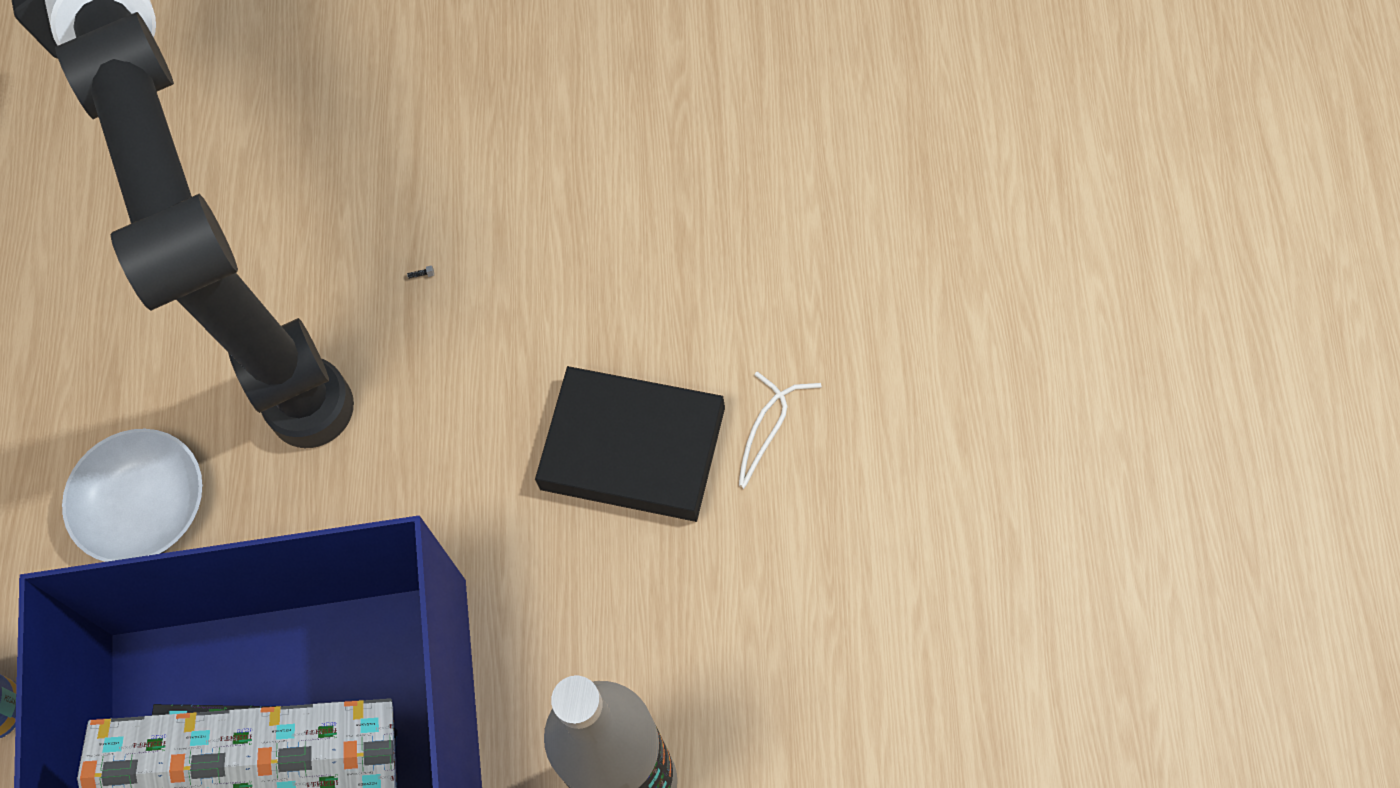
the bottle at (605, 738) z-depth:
1.13 m
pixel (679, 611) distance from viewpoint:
1.40 m
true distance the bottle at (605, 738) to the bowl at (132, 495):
0.56 m
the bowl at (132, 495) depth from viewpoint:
1.47 m
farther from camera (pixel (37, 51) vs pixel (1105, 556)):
pixel (37, 51)
